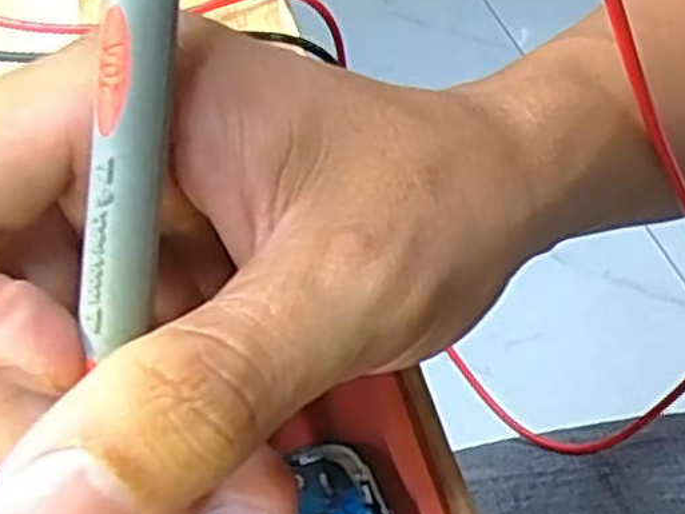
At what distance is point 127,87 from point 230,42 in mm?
25

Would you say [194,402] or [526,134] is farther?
[526,134]

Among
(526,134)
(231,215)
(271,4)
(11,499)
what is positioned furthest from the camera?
(271,4)

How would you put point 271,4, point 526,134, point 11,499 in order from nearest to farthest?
point 11,499 < point 526,134 < point 271,4

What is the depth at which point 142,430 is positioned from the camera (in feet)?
0.398

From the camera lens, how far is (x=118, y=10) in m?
0.124

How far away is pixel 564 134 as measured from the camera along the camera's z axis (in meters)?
0.191

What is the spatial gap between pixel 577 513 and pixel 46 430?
267 millimetres

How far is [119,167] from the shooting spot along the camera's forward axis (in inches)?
5.01

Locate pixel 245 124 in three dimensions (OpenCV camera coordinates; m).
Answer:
(-0.015, -0.021, 0.141)

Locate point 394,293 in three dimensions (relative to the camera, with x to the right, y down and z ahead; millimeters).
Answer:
(8, 5, 137)

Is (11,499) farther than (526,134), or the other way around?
(526,134)

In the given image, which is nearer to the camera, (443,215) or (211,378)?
(211,378)

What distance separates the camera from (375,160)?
0.149 meters

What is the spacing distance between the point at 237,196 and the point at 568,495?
0.838 feet

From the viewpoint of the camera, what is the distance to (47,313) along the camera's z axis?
0.130 m

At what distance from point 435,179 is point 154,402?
6.0cm

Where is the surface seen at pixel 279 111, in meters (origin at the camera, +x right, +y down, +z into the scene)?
(-0.010, -0.023, 0.144)

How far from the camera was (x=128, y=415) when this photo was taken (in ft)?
0.399

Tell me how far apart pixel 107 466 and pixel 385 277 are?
0.047 metres

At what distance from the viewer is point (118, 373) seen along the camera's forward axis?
12.5 cm

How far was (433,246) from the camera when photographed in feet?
0.476
